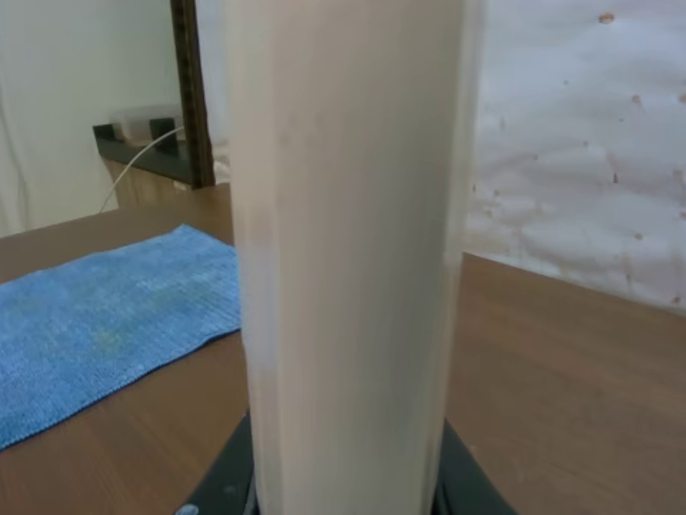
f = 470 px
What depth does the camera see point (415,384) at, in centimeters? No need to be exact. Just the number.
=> 6
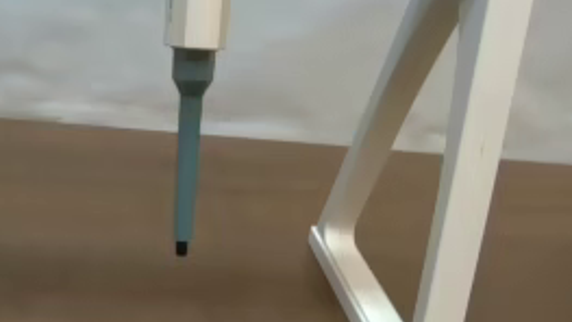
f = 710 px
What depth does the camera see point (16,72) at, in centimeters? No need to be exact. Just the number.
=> 58
